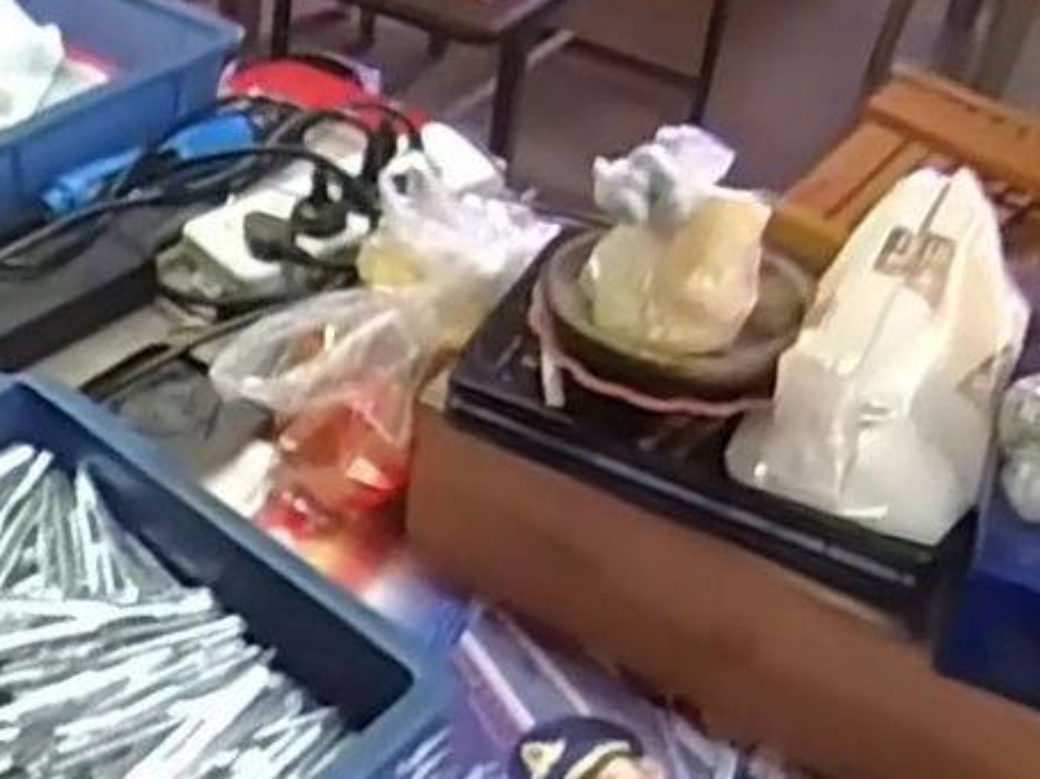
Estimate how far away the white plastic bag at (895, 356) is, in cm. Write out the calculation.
Opposite edges: (968, 167), (842, 519)
Real size ≈ 15.7 cm
Size in the image = √((968 − 842)² + (519 − 167)²) = 374 px
Focal length ≈ 1370 px
Depth = focal length × real size ÷ size in the image = 1370 × 15.7 ÷ 374 = 57.5 cm
